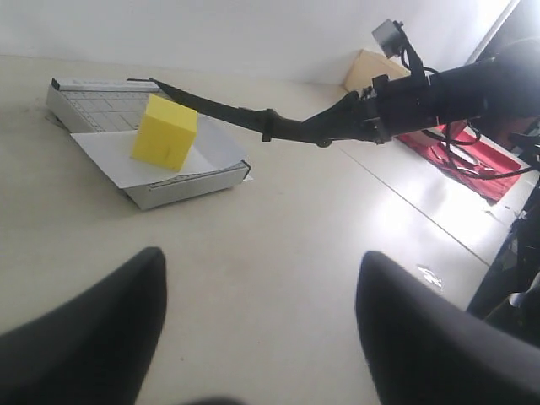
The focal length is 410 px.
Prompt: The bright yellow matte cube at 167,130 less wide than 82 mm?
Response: Yes.

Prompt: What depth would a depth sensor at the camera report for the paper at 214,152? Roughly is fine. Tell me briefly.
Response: Close to 573 mm.

